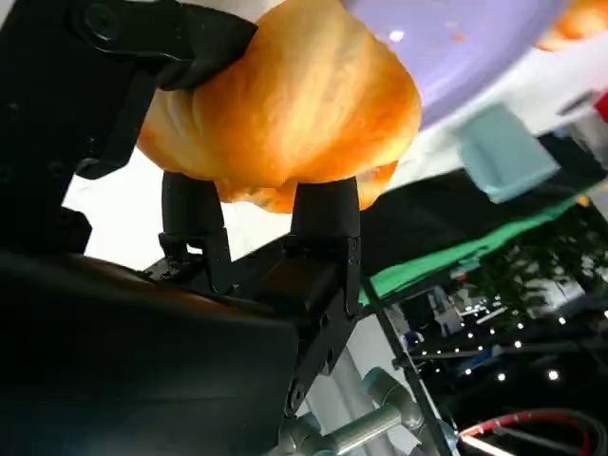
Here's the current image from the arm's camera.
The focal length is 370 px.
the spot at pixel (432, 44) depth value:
10.3 inches.
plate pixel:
(465, 38)
